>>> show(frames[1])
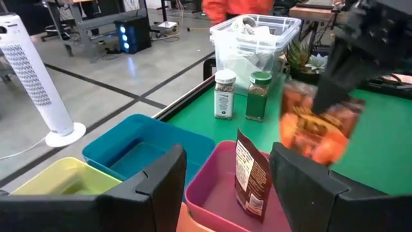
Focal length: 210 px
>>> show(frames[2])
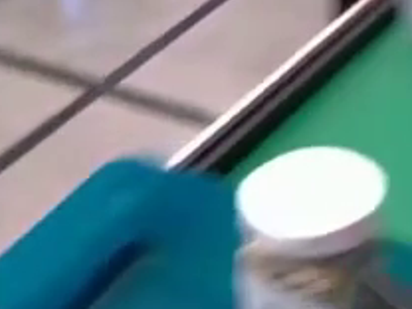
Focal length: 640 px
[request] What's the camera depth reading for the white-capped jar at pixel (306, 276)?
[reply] 22.8 centimetres.
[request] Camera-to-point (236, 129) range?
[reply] 43.3 centimetres.
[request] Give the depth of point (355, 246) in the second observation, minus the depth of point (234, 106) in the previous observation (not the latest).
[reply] -32.4 centimetres.
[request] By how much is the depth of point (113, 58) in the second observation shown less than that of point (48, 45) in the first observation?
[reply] 125.4 centimetres.
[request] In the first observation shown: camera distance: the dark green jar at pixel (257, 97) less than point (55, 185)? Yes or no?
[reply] No.
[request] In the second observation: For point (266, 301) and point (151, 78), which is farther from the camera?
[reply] Point (151, 78).
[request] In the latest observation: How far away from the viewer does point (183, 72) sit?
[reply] 218.8 centimetres.
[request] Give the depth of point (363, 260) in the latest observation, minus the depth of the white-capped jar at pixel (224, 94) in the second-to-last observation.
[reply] -23.5 centimetres.
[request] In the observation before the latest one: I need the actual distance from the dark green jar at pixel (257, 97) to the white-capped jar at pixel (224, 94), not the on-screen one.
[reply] 7.1 centimetres.
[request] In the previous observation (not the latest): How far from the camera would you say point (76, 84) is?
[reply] 245.6 centimetres.
